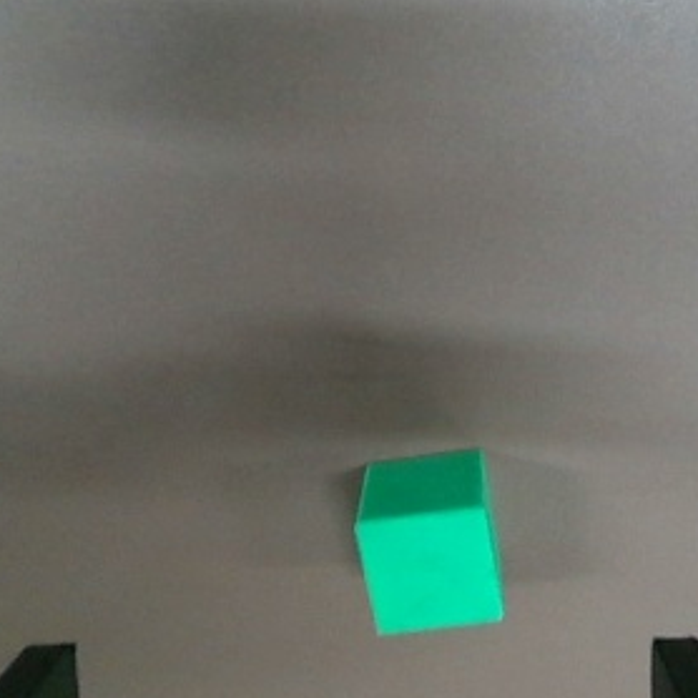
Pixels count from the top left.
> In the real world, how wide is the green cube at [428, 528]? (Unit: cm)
3.7
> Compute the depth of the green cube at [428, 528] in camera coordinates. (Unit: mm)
260
